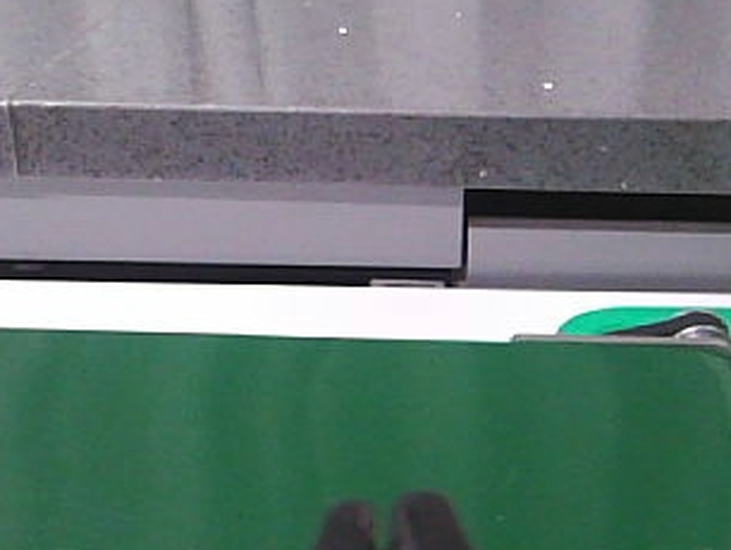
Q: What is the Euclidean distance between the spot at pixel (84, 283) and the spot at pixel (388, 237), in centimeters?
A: 15.8
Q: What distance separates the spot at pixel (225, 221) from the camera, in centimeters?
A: 60.0
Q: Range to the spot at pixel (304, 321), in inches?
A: 22.5
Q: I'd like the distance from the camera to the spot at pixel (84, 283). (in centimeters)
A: 60.9
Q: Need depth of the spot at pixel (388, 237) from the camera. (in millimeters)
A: 601
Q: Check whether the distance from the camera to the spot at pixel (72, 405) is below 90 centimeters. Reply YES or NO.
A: YES
